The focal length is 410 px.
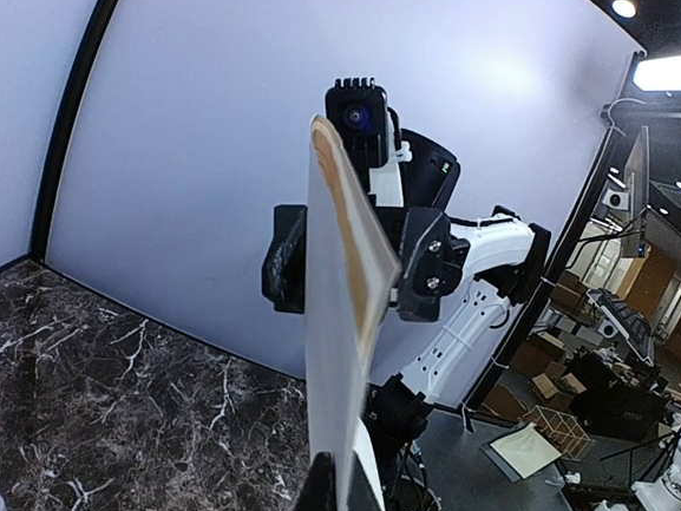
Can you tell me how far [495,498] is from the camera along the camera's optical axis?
606mm

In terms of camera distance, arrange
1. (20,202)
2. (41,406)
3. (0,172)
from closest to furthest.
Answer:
(41,406), (0,172), (20,202)

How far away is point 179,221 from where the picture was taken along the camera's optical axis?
71.6 cm

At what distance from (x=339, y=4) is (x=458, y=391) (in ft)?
2.67

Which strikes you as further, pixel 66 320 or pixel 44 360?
pixel 66 320

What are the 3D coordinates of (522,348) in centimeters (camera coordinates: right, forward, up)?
(167.3, 341.1, -85.5)

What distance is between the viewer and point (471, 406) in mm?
844

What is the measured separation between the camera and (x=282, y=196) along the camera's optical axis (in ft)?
2.32

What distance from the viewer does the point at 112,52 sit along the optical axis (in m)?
0.62

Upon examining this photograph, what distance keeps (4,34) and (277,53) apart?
0.46 meters

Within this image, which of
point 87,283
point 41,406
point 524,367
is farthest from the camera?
point 524,367

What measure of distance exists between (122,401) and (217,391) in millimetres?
163

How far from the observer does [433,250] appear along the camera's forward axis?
0.23 metres

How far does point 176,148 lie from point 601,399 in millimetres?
3483

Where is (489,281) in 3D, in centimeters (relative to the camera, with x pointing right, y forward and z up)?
(21.5, 56.1, -3.8)

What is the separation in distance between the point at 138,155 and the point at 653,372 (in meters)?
4.25

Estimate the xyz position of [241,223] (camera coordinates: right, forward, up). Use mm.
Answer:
(-180, 720, 58)

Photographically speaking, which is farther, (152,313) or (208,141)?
(152,313)

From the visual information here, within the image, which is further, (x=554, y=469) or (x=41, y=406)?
(x=554, y=469)

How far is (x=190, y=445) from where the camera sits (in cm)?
47.9

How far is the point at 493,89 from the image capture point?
0.65 meters

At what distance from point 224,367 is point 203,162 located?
1.205ft

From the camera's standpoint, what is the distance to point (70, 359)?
0.50 meters
